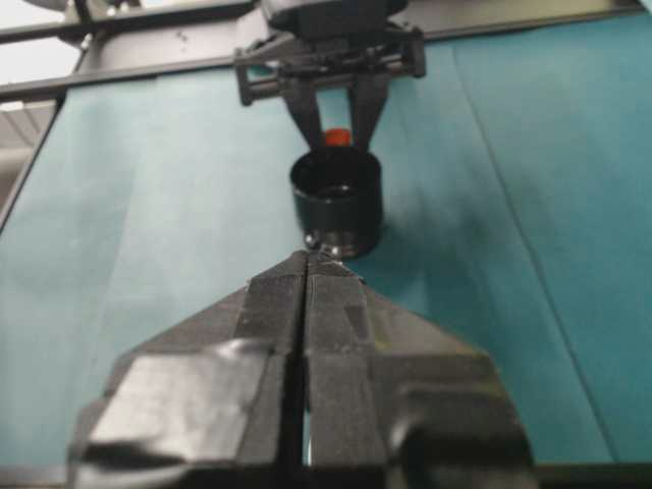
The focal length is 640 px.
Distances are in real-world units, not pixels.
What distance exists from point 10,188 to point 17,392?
0.331 meters

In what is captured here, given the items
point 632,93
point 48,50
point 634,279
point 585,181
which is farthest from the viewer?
point 48,50

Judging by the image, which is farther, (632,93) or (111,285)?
(632,93)

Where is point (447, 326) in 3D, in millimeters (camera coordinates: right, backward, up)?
(78, -457, -37)

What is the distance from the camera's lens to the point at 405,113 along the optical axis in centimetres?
67.2

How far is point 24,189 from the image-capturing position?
0.644m

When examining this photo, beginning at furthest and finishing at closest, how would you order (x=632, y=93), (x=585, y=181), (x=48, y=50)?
(x=48, y=50)
(x=632, y=93)
(x=585, y=181)

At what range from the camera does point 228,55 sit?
0.820 meters

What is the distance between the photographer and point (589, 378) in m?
0.411

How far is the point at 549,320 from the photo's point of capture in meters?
0.450

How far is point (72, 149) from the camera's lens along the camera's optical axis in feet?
2.274

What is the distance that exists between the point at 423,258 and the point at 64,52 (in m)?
0.679

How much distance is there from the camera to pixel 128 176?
64.1cm

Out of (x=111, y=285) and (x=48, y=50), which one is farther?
(x=48, y=50)

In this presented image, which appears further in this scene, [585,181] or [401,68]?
[585,181]

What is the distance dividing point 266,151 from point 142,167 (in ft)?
0.422

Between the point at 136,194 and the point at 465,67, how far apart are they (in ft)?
1.299

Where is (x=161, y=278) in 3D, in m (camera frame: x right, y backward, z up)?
(-0.146, -0.525, -0.004)

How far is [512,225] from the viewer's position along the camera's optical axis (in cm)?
52.6

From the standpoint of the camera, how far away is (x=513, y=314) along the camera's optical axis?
45.7 cm

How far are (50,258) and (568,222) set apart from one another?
446 millimetres

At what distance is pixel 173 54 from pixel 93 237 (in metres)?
0.375

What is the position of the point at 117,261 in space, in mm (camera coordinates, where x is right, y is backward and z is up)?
(-190, -546, 11)
